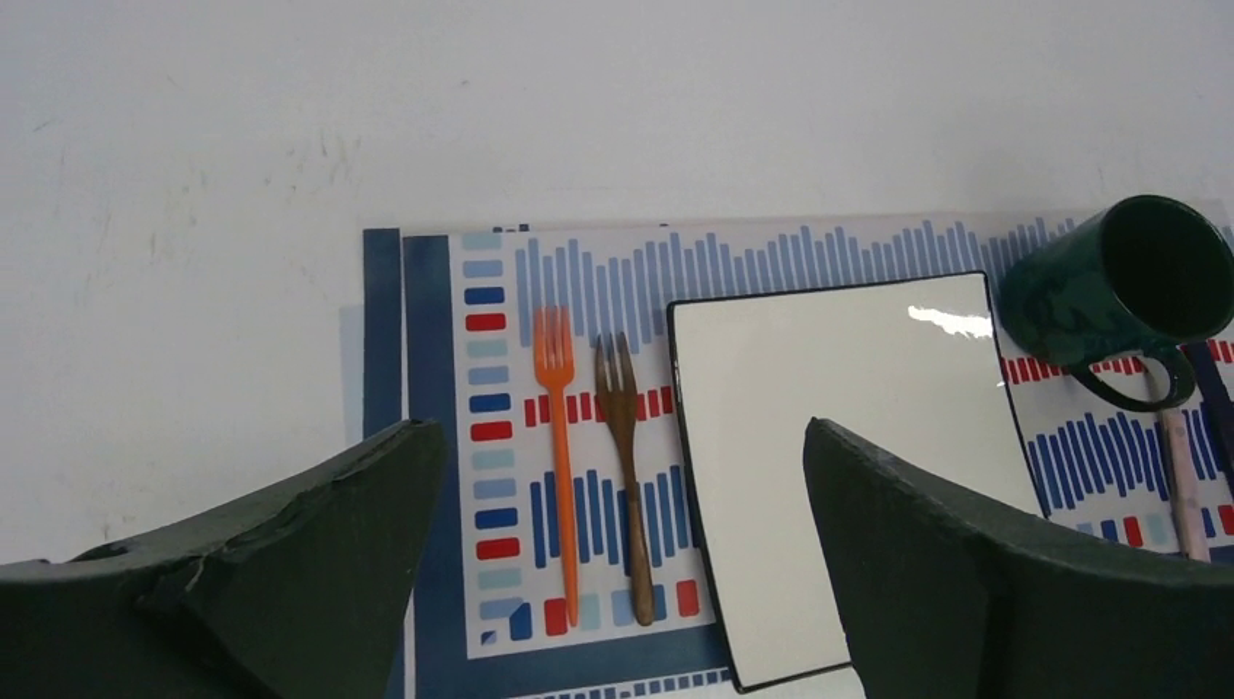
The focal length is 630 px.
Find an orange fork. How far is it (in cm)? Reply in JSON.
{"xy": [550, 326], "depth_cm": 38.3}
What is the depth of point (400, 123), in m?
0.409
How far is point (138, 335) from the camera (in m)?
0.354
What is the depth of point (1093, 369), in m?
0.427
